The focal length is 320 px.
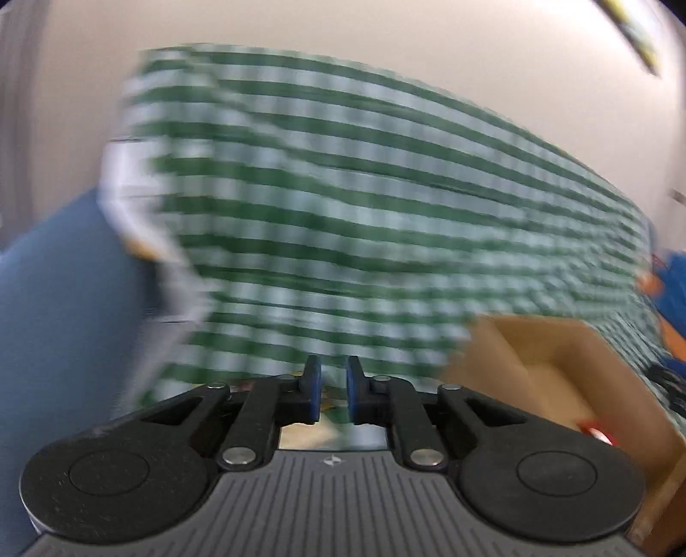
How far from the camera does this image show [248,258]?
1.694 ft

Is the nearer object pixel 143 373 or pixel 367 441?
pixel 143 373

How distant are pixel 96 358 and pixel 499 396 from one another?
420 millimetres

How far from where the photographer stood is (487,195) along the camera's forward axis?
0.60 m

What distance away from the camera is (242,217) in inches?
18.73

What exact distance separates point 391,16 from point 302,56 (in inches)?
9.44

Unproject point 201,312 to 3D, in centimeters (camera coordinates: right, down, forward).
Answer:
(-17.1, 3.3, 38.3)

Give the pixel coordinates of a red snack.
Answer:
[596,431]

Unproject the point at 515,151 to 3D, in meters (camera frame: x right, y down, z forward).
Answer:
(0.412, -0.309, 0.595)

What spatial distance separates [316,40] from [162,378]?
24.92 inches

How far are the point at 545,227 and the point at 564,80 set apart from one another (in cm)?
48.4

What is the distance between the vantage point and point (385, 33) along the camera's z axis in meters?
0.50

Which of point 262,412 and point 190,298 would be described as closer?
point 262,412

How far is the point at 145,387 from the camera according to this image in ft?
0.97

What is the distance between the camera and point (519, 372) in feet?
0.96

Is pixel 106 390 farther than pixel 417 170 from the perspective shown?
No

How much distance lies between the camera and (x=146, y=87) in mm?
346

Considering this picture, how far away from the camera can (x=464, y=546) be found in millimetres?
36
